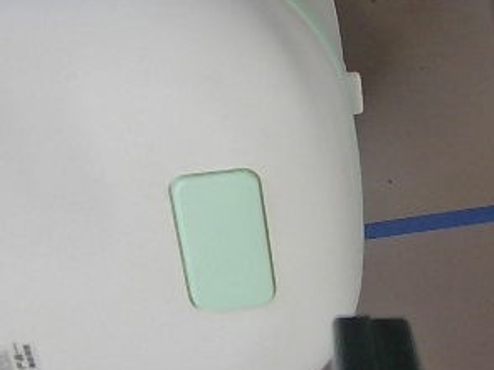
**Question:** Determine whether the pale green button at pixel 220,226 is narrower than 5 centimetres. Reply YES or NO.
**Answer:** YES

